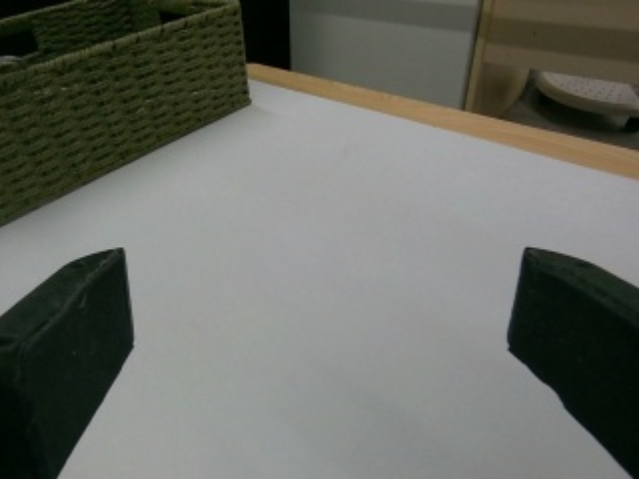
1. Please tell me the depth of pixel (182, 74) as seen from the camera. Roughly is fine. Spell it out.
Forty-six centimetres
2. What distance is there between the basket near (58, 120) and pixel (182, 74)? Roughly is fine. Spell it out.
Fourteen centimetres
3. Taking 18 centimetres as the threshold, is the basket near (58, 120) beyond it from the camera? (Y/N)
Y
